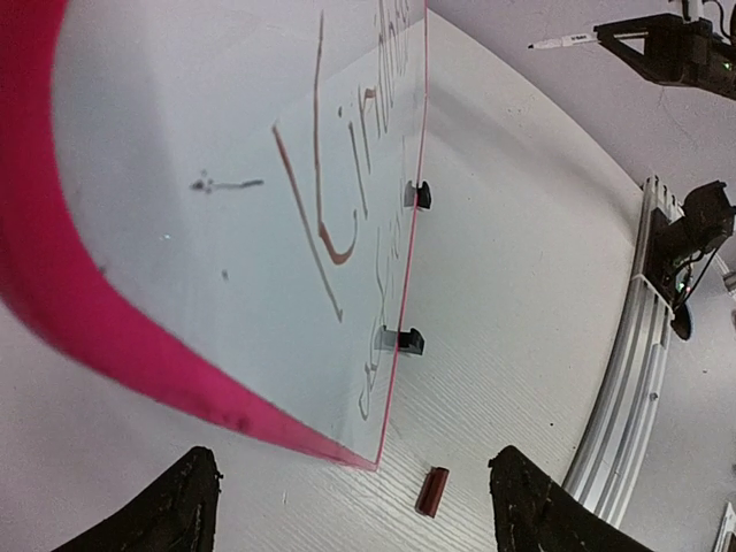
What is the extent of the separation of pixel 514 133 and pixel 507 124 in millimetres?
19

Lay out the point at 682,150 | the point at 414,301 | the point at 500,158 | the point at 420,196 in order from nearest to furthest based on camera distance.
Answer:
the point at 414,301 → the point at 420,196 → the point at 500,158 → the point at 682,150

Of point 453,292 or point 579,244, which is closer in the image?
point 453,292

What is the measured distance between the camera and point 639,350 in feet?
1.33

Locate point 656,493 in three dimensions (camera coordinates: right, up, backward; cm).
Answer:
(35.9, -27.1, -32.2)

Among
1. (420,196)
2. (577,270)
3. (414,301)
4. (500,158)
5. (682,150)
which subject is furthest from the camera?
(682,150)

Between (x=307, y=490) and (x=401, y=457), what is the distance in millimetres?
79

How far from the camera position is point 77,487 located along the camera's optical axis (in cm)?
20.2

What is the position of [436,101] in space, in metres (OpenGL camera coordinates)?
(0.109, 0.232, -0.503)

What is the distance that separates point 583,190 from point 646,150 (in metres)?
0.25

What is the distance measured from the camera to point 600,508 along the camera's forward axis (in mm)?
295

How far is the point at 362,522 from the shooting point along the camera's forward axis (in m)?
0.25

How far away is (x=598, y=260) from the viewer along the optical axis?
467 millimetres

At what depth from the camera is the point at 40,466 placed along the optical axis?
19.8 centimetres

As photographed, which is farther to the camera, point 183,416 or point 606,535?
point 183,416

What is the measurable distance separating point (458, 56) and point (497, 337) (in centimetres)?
49.0

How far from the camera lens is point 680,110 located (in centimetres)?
50.0

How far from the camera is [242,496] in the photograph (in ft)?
0.79

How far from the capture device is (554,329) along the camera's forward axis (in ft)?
1.28

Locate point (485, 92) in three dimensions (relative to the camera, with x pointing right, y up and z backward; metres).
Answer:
(0.204, 0.282, -0.561)

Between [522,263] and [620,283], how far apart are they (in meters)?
0.19

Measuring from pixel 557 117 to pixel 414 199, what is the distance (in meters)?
0.41

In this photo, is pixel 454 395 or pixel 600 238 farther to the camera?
pixel 600 238
